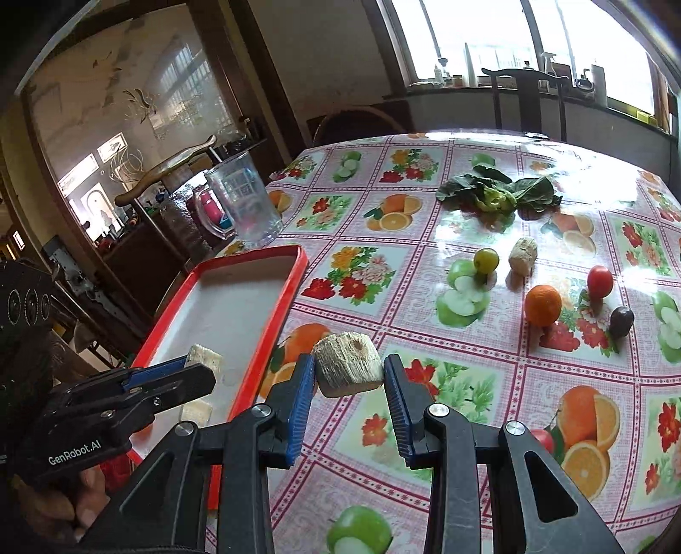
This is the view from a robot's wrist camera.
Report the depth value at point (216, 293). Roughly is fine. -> around 35cm
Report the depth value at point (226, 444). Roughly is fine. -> around 6cm
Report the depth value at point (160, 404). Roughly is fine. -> around 10cm
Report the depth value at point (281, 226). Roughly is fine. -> around 43cm
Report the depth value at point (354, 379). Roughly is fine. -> around 11cm
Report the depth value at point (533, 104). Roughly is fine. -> around 77cm
